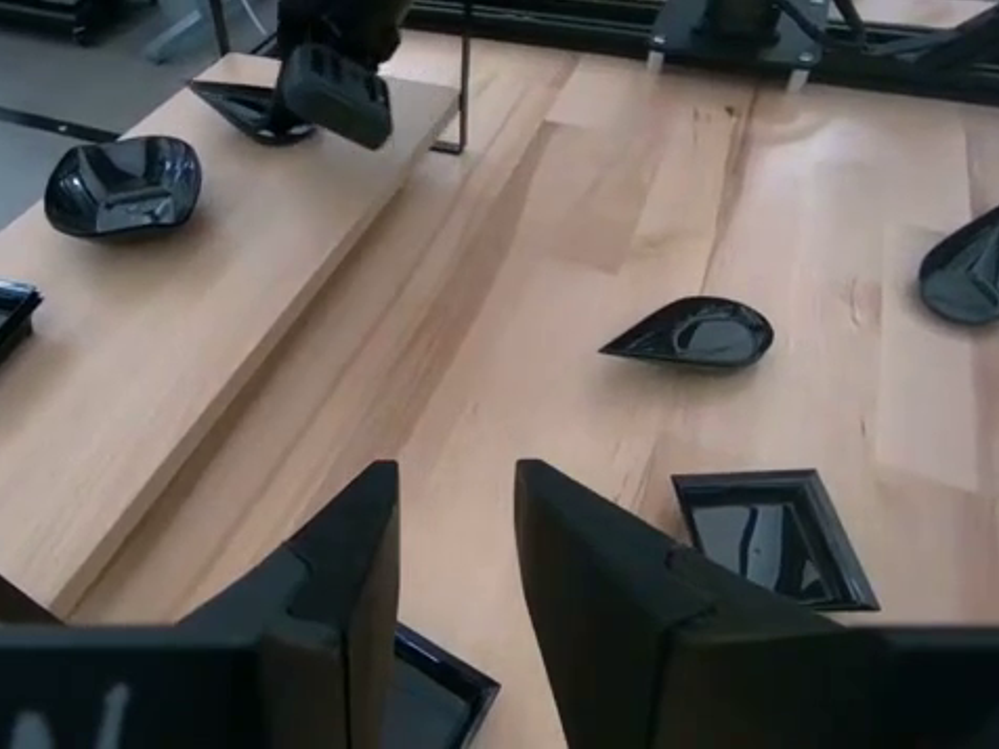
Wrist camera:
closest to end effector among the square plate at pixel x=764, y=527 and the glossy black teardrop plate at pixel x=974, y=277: The square plate
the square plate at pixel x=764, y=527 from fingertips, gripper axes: 14.4 cm to the right; 10.2 cm down; 15.2 cm forward
